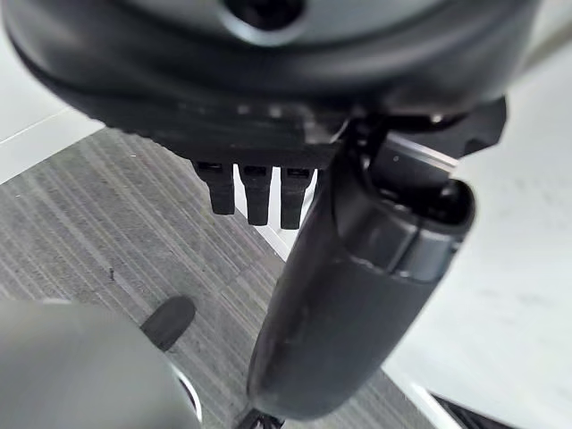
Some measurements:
lens-to-pixel [57, 224] distance: 20.4 inches.
dist pixel [422, 307] to pixel [130, 78]: 2.7 inches.
closer: pixel [193, 349] or pixel [539, 214]: Pixel [539, 214].
pixel [57, 224]–pixel [507, 206] distance: 26.9 inches.
pixel [130, 78] observed depth: 1.8 inches.
depth to pixel [13, 405]: 3.5 inches.
viewer distance to pixel [422, 307]: 2.2 inches.
estimated depth of pixel [507, 206]: 6.1 inches.
